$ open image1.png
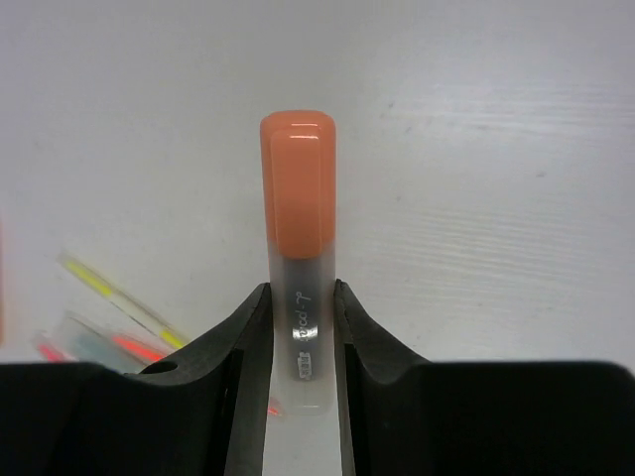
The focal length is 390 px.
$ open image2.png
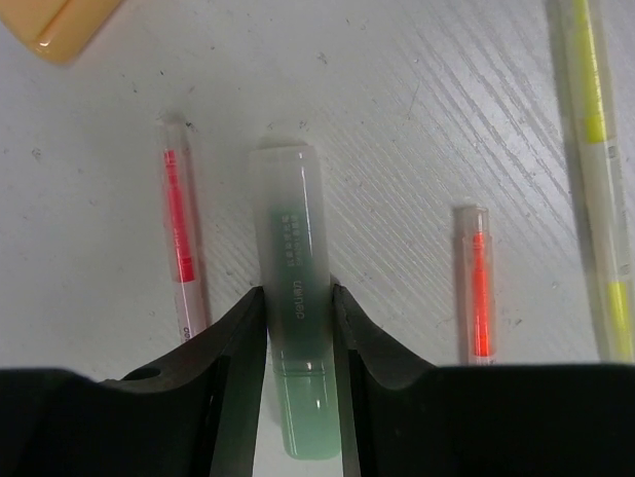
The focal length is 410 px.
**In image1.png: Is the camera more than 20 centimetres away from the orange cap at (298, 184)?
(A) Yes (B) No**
(B)

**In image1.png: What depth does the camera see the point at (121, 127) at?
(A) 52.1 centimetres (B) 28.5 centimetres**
(B)

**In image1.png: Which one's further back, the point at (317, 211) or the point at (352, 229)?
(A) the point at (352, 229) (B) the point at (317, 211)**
(A)

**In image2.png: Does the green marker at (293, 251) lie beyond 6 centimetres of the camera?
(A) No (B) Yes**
(B)

